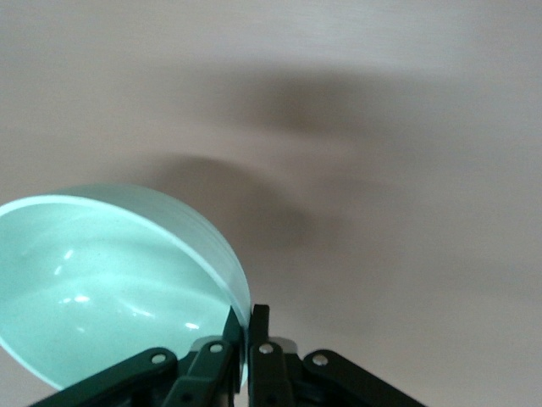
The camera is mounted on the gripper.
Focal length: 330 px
Distance of the spot at pixel <57, 247> from the lens? Give it in centimetres. Answer: Estimated at 17.1 centimeters.
How far from the camera would you say the spot at pixel <491, 225> is? Give it in centimetres. Answer: Estimated at 22.2 centimeters.
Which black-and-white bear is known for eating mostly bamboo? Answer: The giant panda eats mostly bamboo.
What distance separates the spot at pixel <168, 252> from the camera? Give it in centimetres. Answer: Around 18.0 centimeters.
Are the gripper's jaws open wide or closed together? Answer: The jaws are closed together, with the rim between their tips.
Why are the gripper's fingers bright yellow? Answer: The gripper's fingers aren't yellow; they are black.
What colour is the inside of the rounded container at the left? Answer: It is a pale turquoise or mint green.
distance from camera to the spot at pixel <459, 94>? Give it in centimetres. Answer: 19.3 centimeters, roughly.
